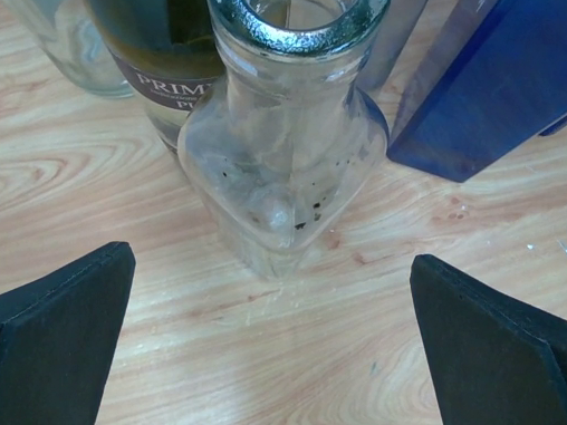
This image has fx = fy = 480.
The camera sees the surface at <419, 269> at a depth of 14.6 centimeters.
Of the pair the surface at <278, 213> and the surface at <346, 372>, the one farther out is the surface at <346, 372>.
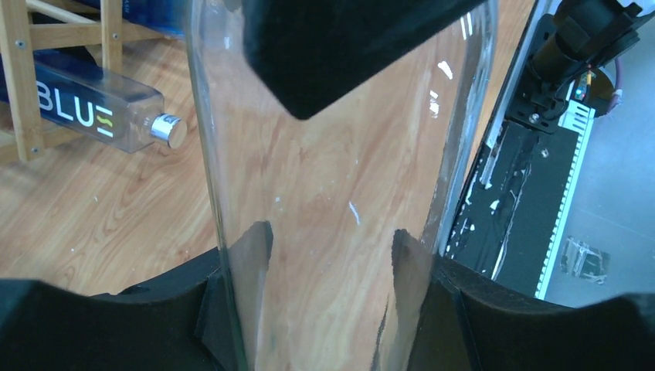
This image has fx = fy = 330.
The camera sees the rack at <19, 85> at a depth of 29.9 centimeters.
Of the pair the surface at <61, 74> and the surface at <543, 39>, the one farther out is the surface at <543, 39>.
